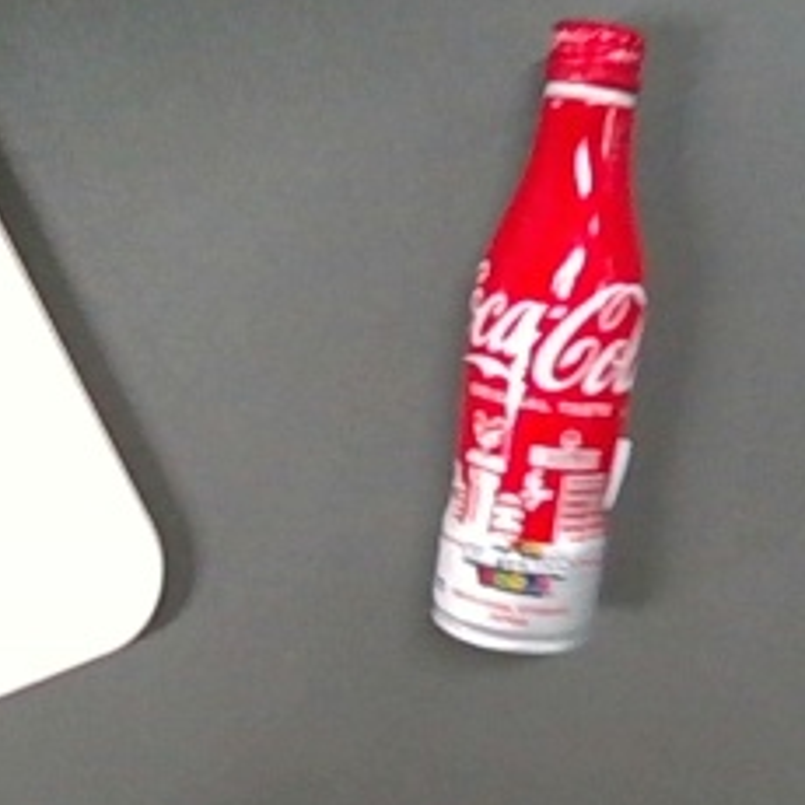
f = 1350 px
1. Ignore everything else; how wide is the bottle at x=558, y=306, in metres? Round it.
0.05 metres
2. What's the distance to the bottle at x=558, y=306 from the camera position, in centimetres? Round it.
38 centimetres
